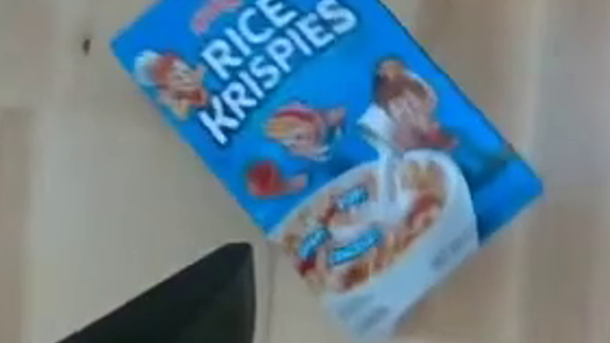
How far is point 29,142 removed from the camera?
27.4 cm

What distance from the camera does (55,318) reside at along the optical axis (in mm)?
271

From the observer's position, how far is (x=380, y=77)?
20.6 centimetres

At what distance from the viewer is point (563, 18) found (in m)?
0.24

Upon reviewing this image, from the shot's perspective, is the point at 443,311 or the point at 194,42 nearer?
the point at 194,42

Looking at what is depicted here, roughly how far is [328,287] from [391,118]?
0.174ft

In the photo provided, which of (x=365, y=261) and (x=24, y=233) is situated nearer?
(x=365, y=261)

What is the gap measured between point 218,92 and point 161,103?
0.02 metres

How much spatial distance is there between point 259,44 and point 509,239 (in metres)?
0.11

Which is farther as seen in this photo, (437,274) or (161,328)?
(437,274)

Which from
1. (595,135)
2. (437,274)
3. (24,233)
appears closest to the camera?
(437,274)

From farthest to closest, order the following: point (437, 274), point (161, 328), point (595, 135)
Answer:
point (595, 135)
point (437, 274)
point (161, 328)

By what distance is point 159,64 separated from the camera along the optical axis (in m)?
0.22

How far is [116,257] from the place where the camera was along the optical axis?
0.876 ft

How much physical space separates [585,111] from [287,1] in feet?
0.36

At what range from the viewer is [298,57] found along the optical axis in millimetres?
211

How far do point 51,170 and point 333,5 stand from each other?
0.426 feet

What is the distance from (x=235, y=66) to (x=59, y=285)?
0.12m

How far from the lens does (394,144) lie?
0.20 m

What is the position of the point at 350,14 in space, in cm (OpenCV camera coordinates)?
(1.4, -4.7, 20.9)

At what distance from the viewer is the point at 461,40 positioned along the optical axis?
0.806ft

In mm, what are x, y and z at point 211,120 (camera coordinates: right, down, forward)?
(-27, -16, 216)

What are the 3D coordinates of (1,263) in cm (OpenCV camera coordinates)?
(-11.3, 3.4, 27.5)
